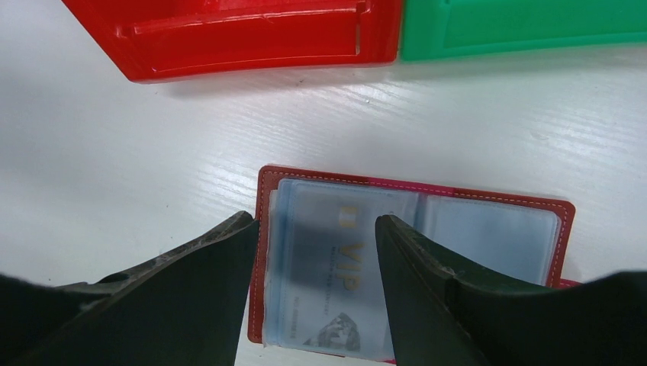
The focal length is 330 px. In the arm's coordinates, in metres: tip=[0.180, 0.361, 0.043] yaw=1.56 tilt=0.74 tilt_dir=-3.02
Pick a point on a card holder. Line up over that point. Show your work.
Card holder: pixel (455, 210)
Where the gripper would land: (322, 208)
Offset right in the image: about 0.067 m
Offset up in the image: about 0.003 m
Image right, in the arm's axes = (cos(yaw), sin(yaw)) = (cos(1.56), sin(1.56)) = (0.011, 1.000)
Image up, in the arm's axes = (-sin(yaw), cos(yaw)) = (-1.000, 0.011)
Move = offset right * image right + offset up * image up = 0.067 * (0.011, 1.000) + 0.003 * (-1.000, 0.011) = (-0.002, 0.067) m
Goal = tip + move = (0.180, 0.361) + (-0.002, 0.067) = (0.178, 0.428) m
Distance to move = sqrt((-0.002)^2 + 0.067^2) = 0.067 m
Lined up before moving (within 0.02 m)? 0.067 >= 0.02, so no
